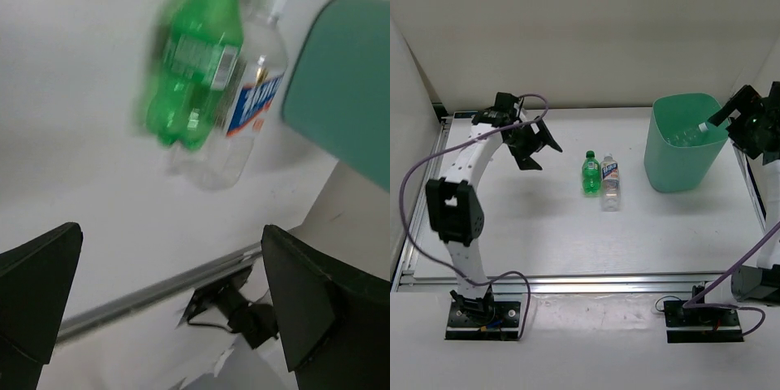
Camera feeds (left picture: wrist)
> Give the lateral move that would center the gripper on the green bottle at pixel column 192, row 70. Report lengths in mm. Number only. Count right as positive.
13
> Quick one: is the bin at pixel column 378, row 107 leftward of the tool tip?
Nope.
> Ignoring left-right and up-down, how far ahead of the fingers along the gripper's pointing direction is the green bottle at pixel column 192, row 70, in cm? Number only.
16.3
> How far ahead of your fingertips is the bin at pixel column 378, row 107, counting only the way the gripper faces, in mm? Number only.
216
